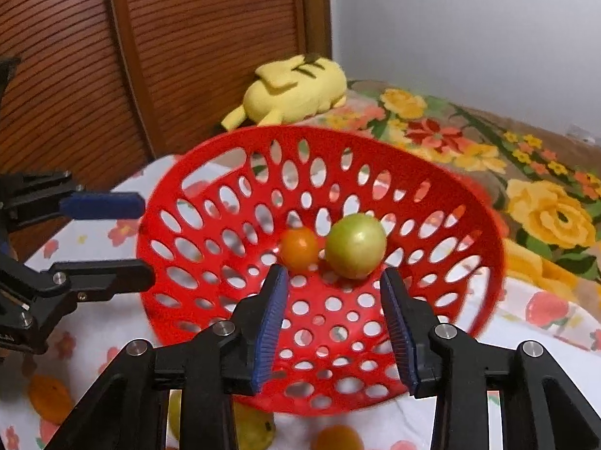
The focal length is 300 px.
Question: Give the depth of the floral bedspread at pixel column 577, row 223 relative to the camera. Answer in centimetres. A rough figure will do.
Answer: approx. 63 centimetres

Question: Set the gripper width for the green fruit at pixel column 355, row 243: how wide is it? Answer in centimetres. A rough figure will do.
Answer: approx. 5 centimetres

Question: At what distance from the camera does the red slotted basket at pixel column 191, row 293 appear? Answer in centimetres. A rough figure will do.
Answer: approx. 19 centimetres

